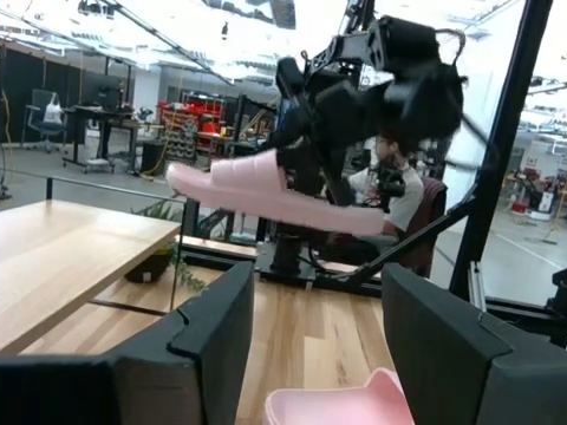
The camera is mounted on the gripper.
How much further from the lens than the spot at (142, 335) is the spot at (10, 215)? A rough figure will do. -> 40 cm
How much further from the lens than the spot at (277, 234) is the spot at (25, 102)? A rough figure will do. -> 380 cm
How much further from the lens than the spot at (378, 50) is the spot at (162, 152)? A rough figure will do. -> 449 cm
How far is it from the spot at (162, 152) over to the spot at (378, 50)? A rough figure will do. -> 482 cm
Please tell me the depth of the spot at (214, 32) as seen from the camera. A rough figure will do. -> 466 cm
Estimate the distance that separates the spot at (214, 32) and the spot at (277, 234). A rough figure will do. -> 454 cm
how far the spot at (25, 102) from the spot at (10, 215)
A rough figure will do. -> 515 cm
